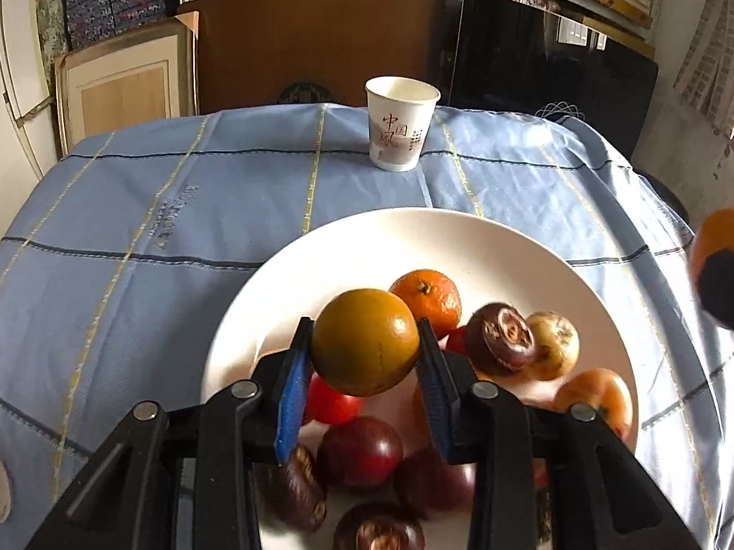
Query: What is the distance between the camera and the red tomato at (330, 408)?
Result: 12.9 centimetres
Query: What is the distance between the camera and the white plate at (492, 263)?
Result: 23.6 centimetres
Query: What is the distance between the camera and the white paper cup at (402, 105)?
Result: 28.2 centimetres
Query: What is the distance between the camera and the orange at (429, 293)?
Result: 18.0 centimetres
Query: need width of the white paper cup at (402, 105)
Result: 5.9 centimetres
